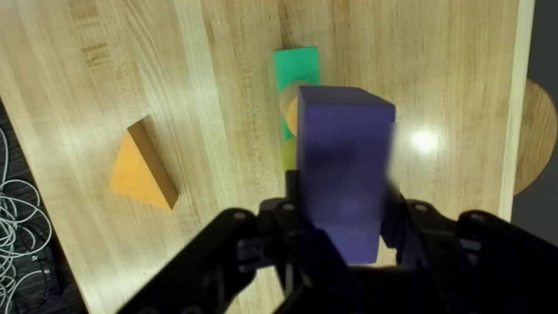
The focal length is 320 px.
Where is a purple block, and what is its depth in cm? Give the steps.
Position in the image: (345, 117)
Opposite edges: (300, 173), (385, 176)
Size in the image = √((385 − 300)² + (176 − 173)²) = 85 px
Actual size ≈ 3.8 cm
Depth = focal length × actual size / size in the image = 320 × 3.8 / 85 = 14.3 cm
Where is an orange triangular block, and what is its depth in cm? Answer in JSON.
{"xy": [140, 180], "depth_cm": 35.2}
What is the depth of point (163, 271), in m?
0.089
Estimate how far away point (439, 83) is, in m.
0.380
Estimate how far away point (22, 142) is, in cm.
36.9
